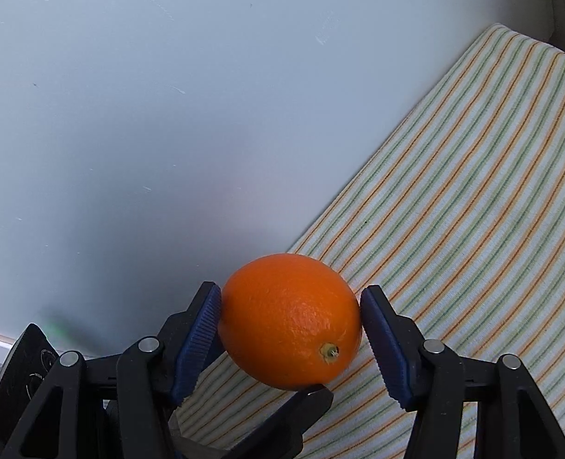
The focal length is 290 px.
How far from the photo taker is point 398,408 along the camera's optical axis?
110mm

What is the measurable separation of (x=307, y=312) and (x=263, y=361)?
1.05 inches

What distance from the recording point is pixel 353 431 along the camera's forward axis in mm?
119

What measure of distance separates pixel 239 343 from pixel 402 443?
0.097 meters

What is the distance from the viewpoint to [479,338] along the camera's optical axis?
0.098 metres

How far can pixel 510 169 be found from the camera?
0.105 meters

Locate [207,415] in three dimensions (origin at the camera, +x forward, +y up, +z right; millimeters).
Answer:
(190, -152, -61)

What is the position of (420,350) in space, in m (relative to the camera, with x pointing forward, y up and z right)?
(0.072, -0.037, 0.041)

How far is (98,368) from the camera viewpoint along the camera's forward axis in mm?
66

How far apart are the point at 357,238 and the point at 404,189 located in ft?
0.126

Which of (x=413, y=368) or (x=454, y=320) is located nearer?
(x=413, y=368)

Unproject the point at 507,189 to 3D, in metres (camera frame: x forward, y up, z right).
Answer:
(0.105, 0.018, 0.109)

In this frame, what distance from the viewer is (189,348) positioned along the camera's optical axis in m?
0.079

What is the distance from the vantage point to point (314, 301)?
103 mm

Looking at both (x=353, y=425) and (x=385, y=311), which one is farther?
(x=353, y=425)

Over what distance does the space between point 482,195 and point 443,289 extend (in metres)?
0.051

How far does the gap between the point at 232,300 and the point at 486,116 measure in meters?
0.162

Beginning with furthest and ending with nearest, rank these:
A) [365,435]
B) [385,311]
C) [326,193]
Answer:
[326,193] → [365,435] → [385,311]

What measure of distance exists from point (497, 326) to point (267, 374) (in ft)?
0.334

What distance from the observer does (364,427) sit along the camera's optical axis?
0.116m

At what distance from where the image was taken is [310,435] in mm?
133

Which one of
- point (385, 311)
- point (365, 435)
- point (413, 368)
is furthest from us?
point (365, 435)
